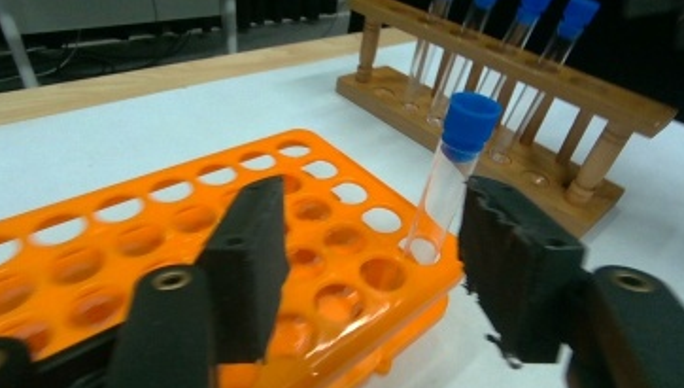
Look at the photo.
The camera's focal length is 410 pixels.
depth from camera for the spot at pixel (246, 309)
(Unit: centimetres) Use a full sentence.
In this image, the depth of the spot at pixel (246, 309) is roughly 7.7 centimetres.

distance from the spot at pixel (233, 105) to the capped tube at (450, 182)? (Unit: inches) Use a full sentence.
The vector from the spot at pixel (233, 105) to the capped tube at (450, 182) has a length of 9.9 inches.

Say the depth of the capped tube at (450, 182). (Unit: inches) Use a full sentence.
In camera coordinates, the capped tube at (450, 182) has a depth of 5.6 inches.

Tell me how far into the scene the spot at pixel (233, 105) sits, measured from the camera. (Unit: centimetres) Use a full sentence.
Seen from the camera, the spot at pixel (233, 105) lies at a depth of 34.8 centimetres.

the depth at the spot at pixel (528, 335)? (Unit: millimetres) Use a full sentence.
The camera sees the spot at pixel (528, 335) at a depth of 77 millimetres.

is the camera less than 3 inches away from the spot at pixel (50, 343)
Nope

